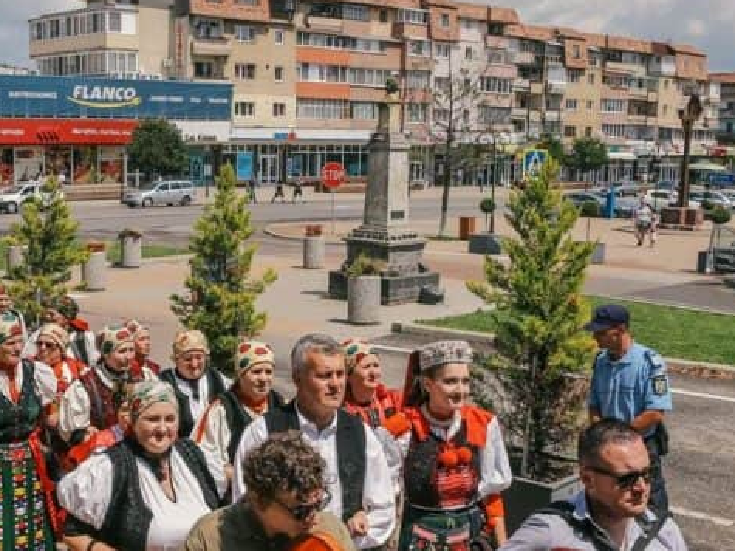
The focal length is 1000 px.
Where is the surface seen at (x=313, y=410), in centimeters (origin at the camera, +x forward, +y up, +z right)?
(446, -60, -24)

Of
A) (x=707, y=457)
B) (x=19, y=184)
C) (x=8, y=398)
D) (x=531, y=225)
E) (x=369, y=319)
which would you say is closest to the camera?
(x=8, y=398)

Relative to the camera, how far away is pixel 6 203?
48779 millimetres

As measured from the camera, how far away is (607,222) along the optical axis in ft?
165

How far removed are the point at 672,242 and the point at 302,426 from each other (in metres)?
37.5

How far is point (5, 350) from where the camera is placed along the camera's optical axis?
587 centimetres

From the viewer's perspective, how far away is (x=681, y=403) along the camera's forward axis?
44.6 ft

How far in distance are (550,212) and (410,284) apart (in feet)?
44.1

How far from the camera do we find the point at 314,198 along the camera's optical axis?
68.8 metres

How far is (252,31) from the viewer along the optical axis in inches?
2990

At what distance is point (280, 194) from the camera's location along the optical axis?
66453 millimetres

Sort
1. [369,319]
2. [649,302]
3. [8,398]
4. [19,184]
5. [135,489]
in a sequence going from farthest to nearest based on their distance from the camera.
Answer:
[19,184], [649,302], [369,319], [8,398], [135,489]

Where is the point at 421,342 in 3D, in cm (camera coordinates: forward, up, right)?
(1732, -115, 89)

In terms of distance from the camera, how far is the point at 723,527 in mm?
8969

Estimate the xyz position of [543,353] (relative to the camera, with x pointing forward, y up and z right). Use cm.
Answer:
(863, -66, 144)

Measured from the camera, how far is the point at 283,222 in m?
46.8

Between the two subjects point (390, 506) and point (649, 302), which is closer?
point (390, 506)

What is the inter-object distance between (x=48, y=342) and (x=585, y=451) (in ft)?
15.0

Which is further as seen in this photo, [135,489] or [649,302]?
[649,302]

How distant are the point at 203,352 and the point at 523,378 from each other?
11.2 ft

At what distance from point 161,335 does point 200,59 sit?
59.3 meters

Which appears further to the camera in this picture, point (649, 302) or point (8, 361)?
point (649, 302)

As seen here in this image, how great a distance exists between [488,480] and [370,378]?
882 mm
